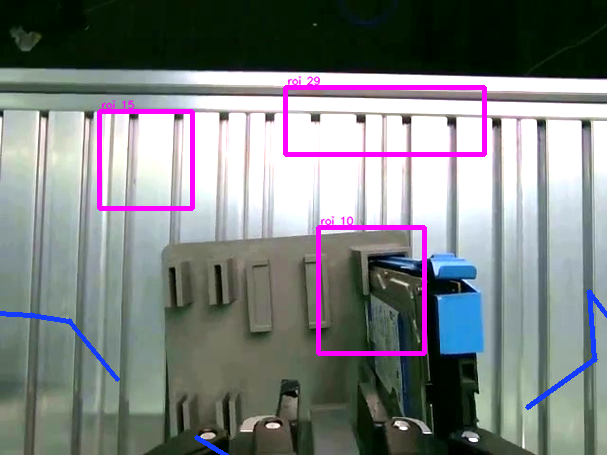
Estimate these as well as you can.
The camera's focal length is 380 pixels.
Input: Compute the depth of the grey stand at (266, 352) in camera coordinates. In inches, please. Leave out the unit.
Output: 12.3
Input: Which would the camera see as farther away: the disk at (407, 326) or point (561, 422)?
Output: point (561, 422)
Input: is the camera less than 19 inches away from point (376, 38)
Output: No
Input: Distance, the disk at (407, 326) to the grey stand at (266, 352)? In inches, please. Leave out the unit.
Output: 6.1
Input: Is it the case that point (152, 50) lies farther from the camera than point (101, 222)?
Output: Yes
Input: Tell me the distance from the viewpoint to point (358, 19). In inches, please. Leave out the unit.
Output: 43.0
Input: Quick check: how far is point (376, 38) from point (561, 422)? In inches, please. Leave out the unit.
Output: 41.6
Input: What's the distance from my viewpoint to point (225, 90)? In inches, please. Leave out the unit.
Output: 12.8
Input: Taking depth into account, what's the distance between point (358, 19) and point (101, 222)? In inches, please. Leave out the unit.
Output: 41.0
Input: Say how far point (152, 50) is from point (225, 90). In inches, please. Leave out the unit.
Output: 35.5
